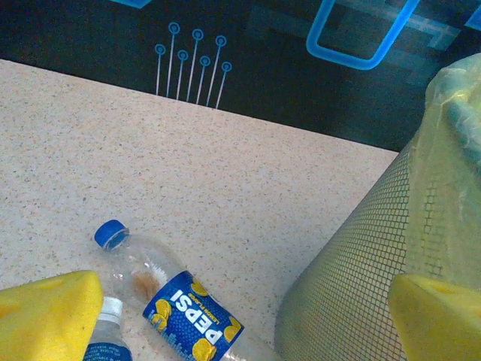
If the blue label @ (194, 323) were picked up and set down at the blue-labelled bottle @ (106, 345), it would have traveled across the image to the left.
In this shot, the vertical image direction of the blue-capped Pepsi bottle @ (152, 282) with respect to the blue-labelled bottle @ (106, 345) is up.
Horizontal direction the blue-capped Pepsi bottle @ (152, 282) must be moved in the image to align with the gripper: right.
